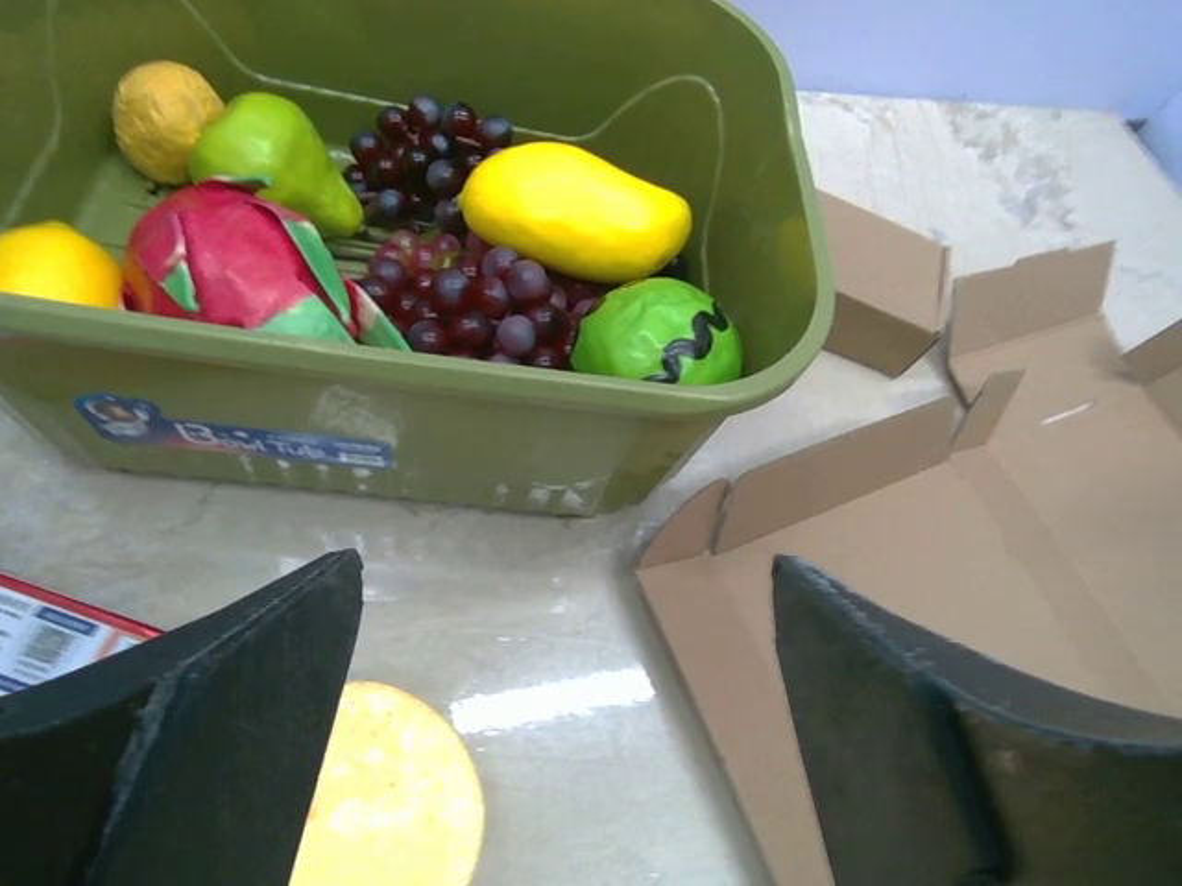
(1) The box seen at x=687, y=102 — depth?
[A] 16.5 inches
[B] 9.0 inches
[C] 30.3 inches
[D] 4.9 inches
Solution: A
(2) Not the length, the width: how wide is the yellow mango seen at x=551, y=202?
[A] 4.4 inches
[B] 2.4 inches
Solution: B
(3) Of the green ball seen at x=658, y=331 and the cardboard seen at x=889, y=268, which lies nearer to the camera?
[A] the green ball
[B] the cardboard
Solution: A
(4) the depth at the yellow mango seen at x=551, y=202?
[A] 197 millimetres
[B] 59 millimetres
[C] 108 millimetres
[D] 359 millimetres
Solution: D
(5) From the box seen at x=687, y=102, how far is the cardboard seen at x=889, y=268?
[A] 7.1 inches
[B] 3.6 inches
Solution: A
